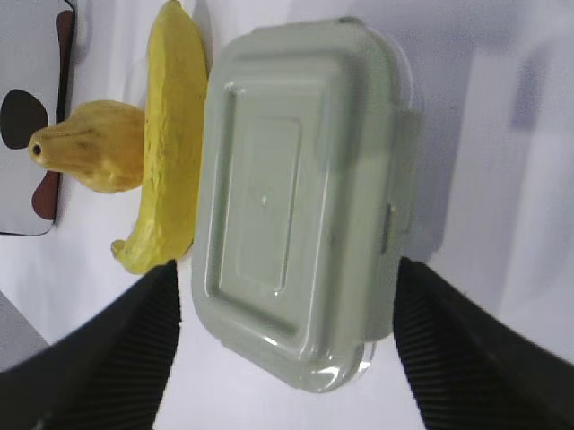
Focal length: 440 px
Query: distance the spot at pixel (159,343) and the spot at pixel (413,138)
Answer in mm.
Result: 108 mm.
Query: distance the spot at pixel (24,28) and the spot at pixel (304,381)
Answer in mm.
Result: 400 mm.
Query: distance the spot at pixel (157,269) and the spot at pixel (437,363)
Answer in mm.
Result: 69 mm.
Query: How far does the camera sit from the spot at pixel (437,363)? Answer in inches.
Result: 3.7 in.
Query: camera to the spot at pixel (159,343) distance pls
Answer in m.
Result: 0.103 m.
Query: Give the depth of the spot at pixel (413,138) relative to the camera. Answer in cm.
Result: 15.7 cm.
